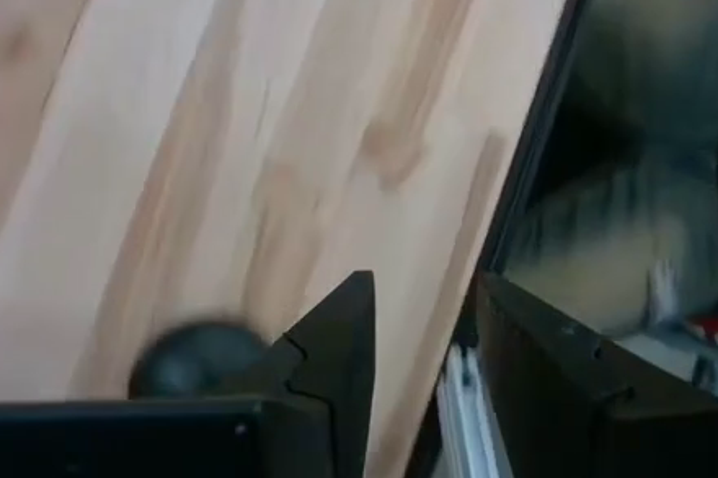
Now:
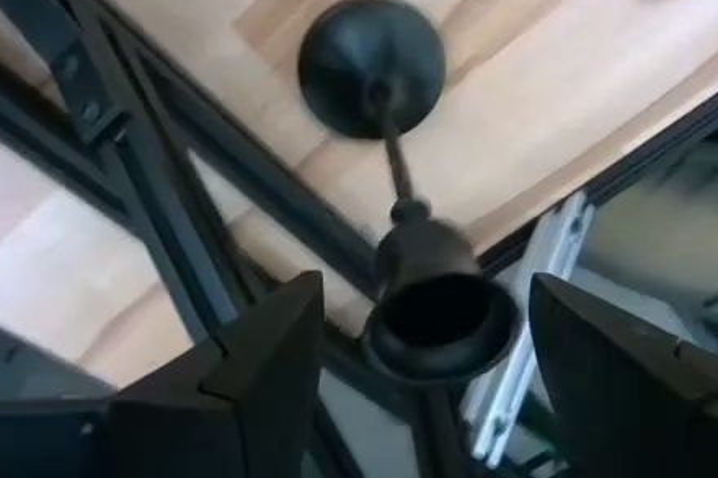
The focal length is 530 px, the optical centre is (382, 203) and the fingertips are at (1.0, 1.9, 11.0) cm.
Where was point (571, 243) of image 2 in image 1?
[473, 399]
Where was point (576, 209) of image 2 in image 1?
[458, 364]
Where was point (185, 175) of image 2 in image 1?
out of view
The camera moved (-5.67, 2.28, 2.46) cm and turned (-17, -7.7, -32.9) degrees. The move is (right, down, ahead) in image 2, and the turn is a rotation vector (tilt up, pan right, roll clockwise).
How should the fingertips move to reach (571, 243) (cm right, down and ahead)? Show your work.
Same point in image 1: (473, 399)
Lens distortion: small
With the camera's turn undone = (473, 399) rotated by (17, 7.7, 32.9) degrees = (462, 279)
Parallax in x = 462 − 571 = -109 px
Pixels from centre = 462 − 382 = 80 px
Depth = (focal length × move right − pixels from centre × move ahead) / parallax = (530 × (-5.67) − 80 × 2.46) / (-109) = (-3005.1 − 196.8) / (-109) = -3201.9 / (-109) = 29.4 cm
Right of the camera = (x − centre x) × depth / focal length = (571 − 382) × 29.4 / 530 = 10.5 cm
Down from the camera = (y − centre y) × depth / focal length = (243 − 203) × 29.4 / 530 = 2.2 cm
Offset = (right, down, depth) − fingertips = (10.5, 2.2, 29.4) − (1.0, 1.9, 11.0) = (9.5, 0.3, 18.4) cm
Between the fingers? no
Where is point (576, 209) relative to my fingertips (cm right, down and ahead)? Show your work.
Same point in image 1: (458, 364)
Lens distortion: small
With the camera's turn undone = (458, 364) rotated by (17, 7.7, 32.9) degrees = (469, 246)
Parallax in x = 469 − 576 = -107 px
Pixels from centre = 469 − 382 = 87 px
Depth = (focal length × move right − pixels from centre × move ahead) / parallax = (530 × (-5.67) − 87 × 2.46) / (-107) = (-3005.1 − 214.02) / (-107) = -3219.12 / (-107) = 30.1 cm
Right of the camera = (x − centre x) × depth / focal length = (576 − 382) × 30.1 / 530 = 11.0 cm
Down from the camera = (y − centre y) × depth / focal length = (209 − 203) × 30.1 / 530 = 0.3 cm
Offset = (right, down, depth) − fingertips = (11.0, 0.3, 30.1) − (1.0, 1.9, 11.0) = (10.0, -1.6, 19.1) cm
Between the fingers? no
